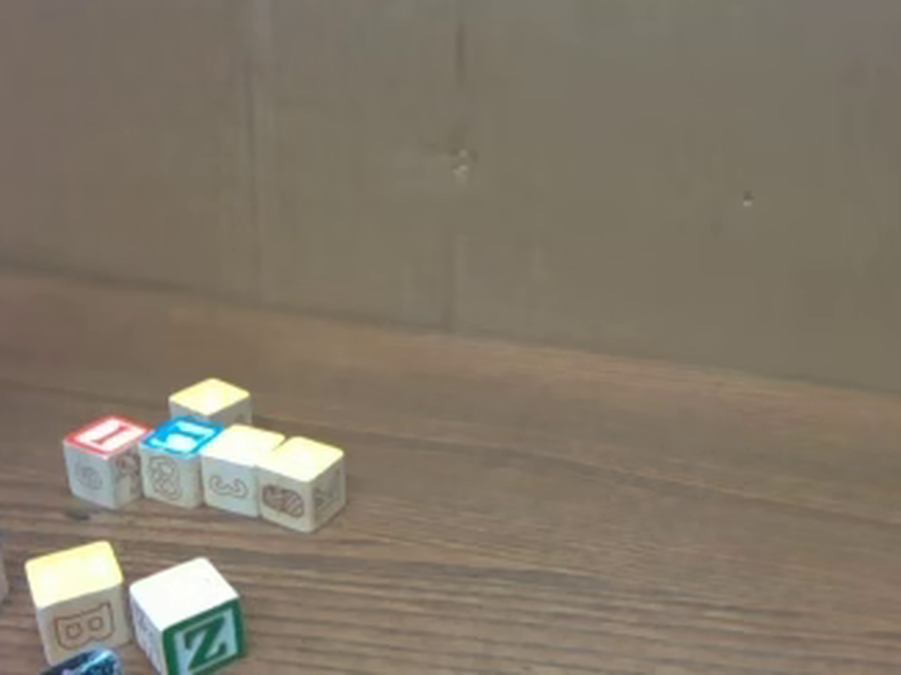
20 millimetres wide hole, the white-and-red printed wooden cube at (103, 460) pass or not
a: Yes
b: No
b: No
